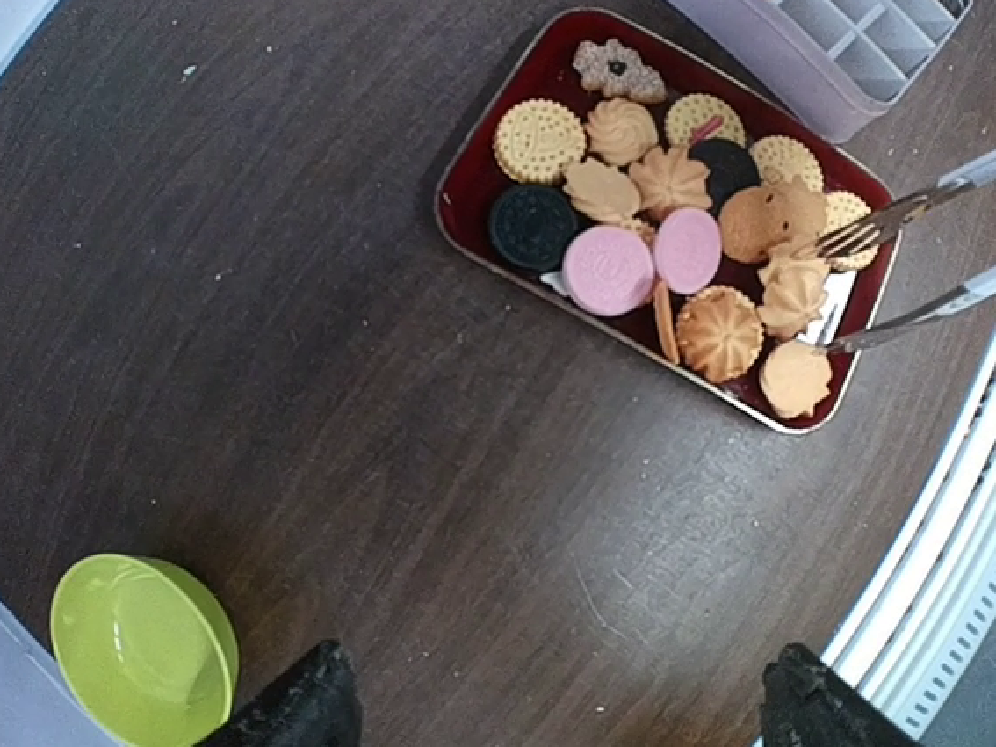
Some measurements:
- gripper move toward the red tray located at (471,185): Left: 4.7 centimetres, up: 5.5 centimetres and forward: 24.4 centimetres.
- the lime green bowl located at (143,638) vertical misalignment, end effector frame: Down: 15.3 centimetres.
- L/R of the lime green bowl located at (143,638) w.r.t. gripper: Left.
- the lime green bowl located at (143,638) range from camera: 25.4 centimetres.
